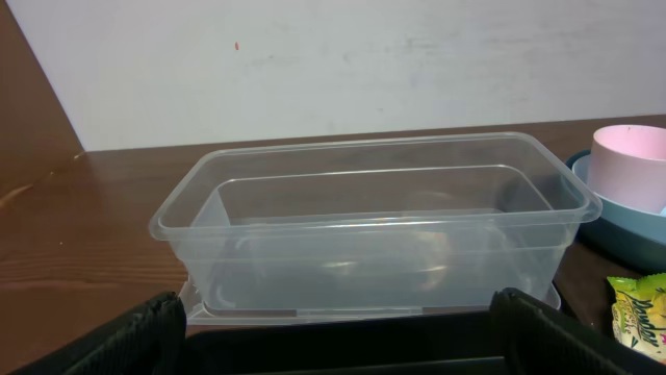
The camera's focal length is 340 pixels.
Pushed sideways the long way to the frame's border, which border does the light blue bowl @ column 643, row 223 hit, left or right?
Left.
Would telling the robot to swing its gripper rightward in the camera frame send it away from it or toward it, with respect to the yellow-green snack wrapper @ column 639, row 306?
Toward it.
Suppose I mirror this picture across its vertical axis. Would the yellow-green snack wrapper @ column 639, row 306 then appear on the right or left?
Left.
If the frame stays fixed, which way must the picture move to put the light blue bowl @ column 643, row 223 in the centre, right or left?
Left.
